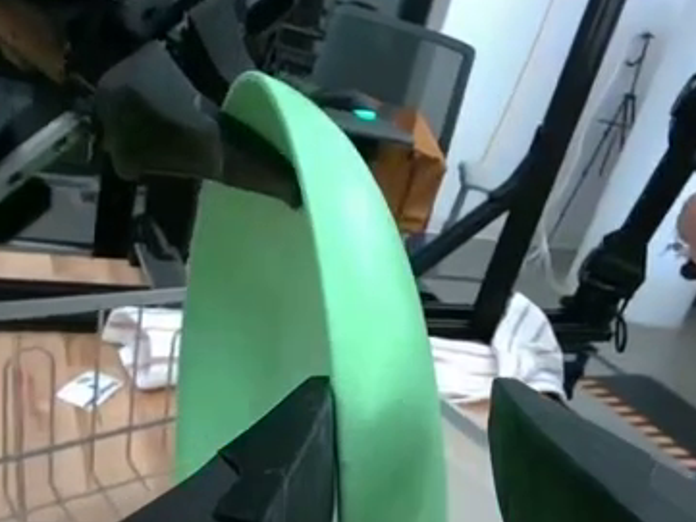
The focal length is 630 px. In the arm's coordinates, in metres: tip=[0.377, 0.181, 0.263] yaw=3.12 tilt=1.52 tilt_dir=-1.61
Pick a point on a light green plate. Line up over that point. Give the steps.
Light green plate: pixel (338, 334)
Spot straight below the gripper: (404, 398)
Offset right in the picture ≈ -0.015 m
Offset up in the picture ≈ -0.001 m
Picture right, in the arm's axes = (cos(yaw), sin(yaw)) = (cos(3.12), sin(3.12)) = (-1.000, 0.022)
Picture up, in the arm's axes = (-sin(yaw), cos(yaw)) = (-0.022, -1.000)
Move = offset right × picture right + offset up × picture up = -0.015 × (-1.000, 0.022) + (-0.001) × (-0.022, -1.000) = (0.015, 0.001) m
New position = tip + move = (0.377, 0.181) + (0.015, 0.001) = (0.392, 0.182) m
Length of the move = √(0.015² + 0.001²) = 0.015 m
Lined up before moving (within 0.02 m)? 0.015 < 0.02, so yes
